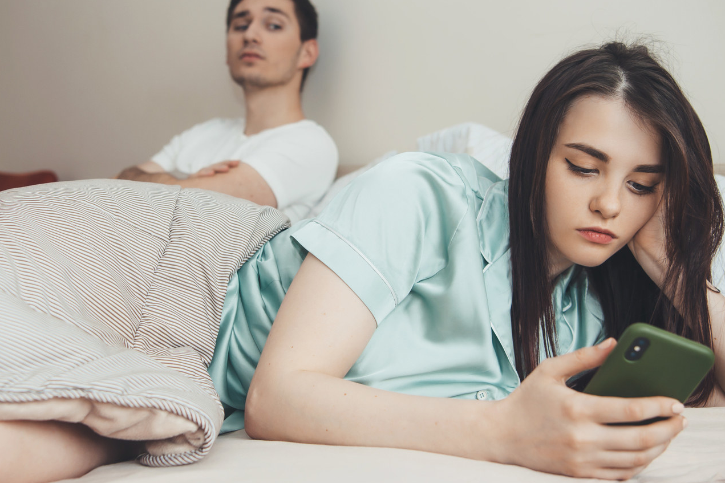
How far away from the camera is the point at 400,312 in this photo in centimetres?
89

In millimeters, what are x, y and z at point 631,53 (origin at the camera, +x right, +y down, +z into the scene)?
(338, -238, 904)

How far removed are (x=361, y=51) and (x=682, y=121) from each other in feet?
3.74

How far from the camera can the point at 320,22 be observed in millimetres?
2021

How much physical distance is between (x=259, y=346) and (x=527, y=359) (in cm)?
35

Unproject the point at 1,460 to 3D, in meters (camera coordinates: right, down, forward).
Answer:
(-0.32, 0.19, 0.61)

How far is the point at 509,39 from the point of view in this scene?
60.7 inches

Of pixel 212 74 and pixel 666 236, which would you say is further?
pixel 212 74

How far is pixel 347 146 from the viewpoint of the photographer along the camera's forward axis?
1.94 metres

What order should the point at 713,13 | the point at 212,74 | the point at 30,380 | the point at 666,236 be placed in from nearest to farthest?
the point at 30,380 < the point at 666,236 < the point at 713,13 < the point at 212,74

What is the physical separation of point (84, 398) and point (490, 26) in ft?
4.13

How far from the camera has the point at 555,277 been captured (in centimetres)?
100

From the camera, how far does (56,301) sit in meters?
0.73

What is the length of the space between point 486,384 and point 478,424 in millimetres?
188

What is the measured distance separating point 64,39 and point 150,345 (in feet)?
8.23

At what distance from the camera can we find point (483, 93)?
159cm

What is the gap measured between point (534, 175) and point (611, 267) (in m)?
0.23

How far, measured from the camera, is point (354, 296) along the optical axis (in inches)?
30.8

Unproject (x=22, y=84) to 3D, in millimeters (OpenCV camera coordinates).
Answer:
(-1554, -719, 3105)

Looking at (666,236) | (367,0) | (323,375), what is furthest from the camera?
(367,0)

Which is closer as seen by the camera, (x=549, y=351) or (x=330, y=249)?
(x=330, y=249)

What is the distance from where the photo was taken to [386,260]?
81 centimetres

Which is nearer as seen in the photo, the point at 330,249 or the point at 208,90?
the point at 330,249
